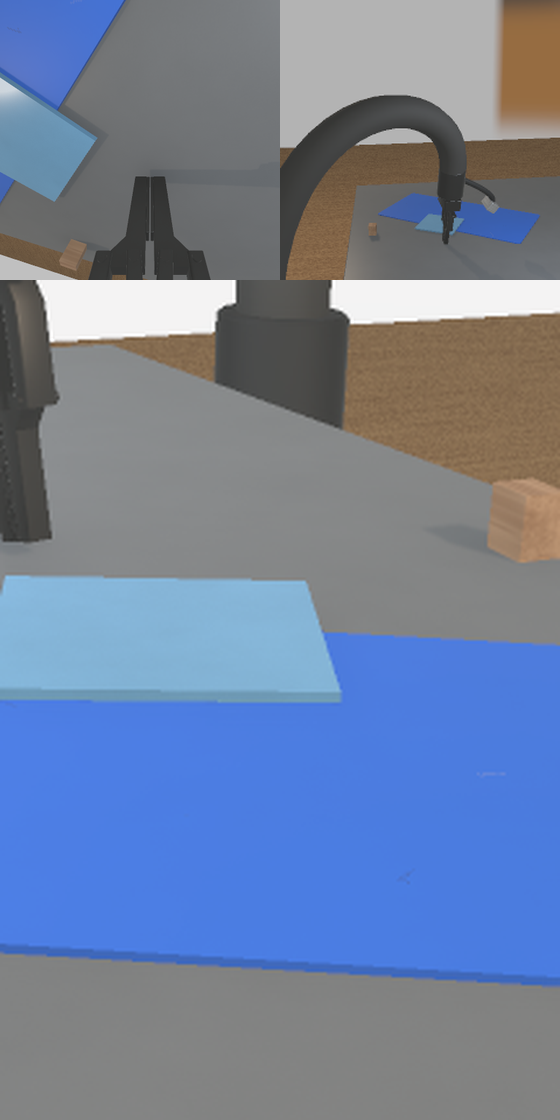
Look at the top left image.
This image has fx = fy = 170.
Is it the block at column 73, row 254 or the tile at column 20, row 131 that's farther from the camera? the block
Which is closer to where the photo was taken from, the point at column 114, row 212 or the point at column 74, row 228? the point at column 114, row 212
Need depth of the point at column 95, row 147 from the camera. 13 centimeters
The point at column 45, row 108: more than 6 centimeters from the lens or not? yes
